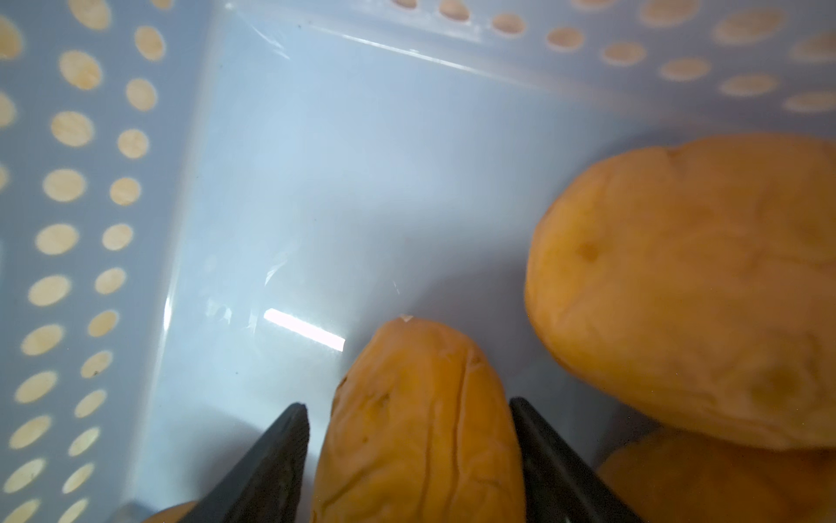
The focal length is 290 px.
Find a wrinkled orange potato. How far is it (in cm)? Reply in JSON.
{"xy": [419, 458], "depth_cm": 6.0}
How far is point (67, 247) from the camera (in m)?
0.088
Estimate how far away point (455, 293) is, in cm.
10.3
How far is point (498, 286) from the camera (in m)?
0.100
